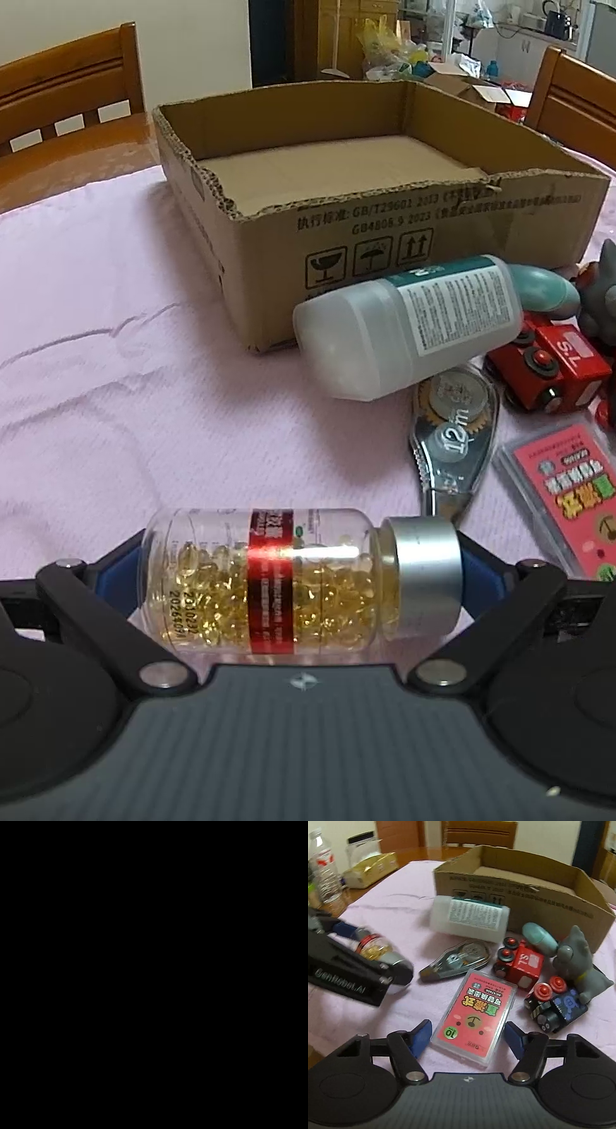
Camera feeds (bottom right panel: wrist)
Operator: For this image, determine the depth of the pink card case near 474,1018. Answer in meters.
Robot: 0.155 meters.
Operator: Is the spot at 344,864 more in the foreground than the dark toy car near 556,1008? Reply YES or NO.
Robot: NO.
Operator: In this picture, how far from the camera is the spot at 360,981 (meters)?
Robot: 0.091 meters.
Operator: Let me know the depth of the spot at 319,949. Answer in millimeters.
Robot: 83 millimeters.
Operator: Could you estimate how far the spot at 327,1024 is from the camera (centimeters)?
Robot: 15.7 centimeters.
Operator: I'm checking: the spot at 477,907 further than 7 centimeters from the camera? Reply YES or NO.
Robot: YES.
